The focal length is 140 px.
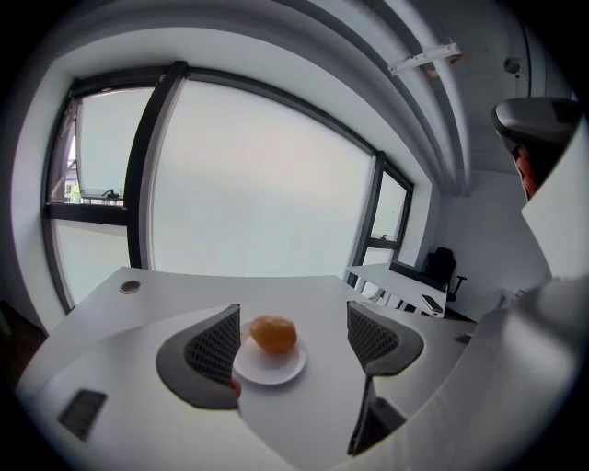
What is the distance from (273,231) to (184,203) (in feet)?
1.79

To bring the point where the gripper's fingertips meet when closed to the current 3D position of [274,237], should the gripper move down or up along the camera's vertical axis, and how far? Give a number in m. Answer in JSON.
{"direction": "up", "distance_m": 0.048}

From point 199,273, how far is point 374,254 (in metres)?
1.65

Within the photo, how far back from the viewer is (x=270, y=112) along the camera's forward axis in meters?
0.67

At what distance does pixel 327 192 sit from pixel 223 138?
770mm

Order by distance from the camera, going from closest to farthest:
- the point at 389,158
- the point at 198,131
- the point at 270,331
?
the point at 270,331
the point at 198,131
the point at 389,158

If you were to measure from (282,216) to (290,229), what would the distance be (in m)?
0.11

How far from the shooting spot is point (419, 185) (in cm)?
140.5

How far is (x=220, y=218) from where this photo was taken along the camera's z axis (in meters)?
0.73

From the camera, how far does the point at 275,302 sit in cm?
40.8

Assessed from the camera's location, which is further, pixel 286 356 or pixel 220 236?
pixel 220 236

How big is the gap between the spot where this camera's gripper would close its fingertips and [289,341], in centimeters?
18.1

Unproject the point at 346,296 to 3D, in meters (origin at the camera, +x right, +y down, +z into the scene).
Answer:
(0.203, 0.234, 0.502)

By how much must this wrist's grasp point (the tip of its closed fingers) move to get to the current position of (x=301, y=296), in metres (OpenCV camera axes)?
(0.016, 0.155, 0.353)

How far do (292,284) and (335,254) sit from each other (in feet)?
2.58

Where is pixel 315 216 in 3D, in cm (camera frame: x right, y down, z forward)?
(15.1, -15.1, 101.1)

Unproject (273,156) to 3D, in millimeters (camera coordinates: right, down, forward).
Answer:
(-126, -486, 767)

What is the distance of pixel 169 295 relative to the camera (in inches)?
11.71

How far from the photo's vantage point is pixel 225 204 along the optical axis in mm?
722

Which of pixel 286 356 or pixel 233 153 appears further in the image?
pixel 233 153

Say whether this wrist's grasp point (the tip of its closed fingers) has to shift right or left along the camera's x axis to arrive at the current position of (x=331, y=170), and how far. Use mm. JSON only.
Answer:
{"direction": "right", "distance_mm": 272}

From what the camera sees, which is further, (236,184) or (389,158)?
(389,158)

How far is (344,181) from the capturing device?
1.05 meters

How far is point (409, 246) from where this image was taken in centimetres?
153.2

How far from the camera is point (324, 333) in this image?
0.32m

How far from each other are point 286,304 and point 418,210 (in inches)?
78.70

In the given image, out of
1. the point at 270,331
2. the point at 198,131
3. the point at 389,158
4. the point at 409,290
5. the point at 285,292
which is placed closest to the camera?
the point at 270,331
